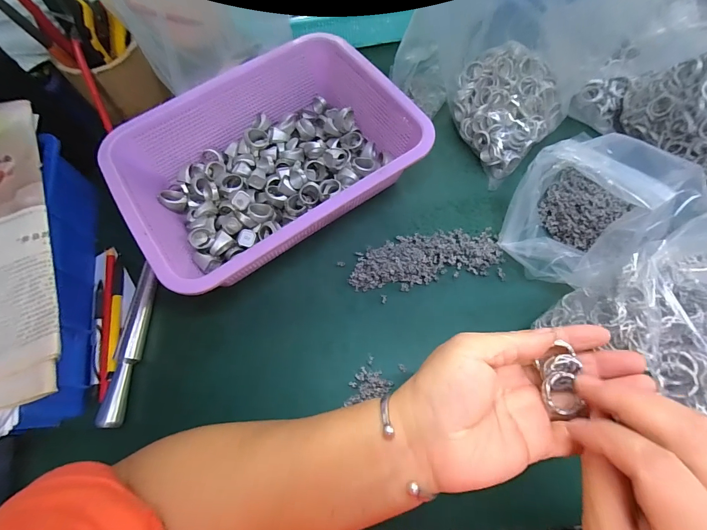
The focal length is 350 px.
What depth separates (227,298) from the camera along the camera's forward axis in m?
0.371

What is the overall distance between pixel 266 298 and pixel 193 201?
14.6 cm

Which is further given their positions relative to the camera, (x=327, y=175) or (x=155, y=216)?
(x=327, y=175)

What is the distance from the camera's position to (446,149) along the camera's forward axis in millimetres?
444

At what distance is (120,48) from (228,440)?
0.443 metres

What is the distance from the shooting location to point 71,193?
36.7cm

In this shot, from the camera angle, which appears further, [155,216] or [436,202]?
[436,202]

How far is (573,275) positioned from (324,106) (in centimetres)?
35.1

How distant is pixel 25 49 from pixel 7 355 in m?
0.353

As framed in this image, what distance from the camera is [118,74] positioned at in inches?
16.04

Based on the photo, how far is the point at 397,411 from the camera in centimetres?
19.7

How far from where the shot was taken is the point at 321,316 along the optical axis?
0.369m

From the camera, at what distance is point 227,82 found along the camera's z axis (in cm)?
41.1

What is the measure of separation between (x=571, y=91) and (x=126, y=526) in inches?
23.41

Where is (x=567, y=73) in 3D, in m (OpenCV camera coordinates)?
(0.279, -0.249, 0.456)

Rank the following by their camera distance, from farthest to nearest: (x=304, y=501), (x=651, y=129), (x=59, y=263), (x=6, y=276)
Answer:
(x=651, y=129), (x=59, y=263), (x=6, y=276), (x=304, y=501)

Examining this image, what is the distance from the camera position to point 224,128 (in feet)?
1.415

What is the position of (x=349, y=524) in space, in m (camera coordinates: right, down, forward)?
(-0.002, 0.141, 0.190)

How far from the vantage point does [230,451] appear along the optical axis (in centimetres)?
21.2

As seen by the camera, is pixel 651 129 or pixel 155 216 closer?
pixel 155 216

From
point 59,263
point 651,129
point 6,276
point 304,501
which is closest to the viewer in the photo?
point 304,501

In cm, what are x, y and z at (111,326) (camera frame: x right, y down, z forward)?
(-25.2, 6.4, 36.5)

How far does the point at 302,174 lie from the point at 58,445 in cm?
39.3
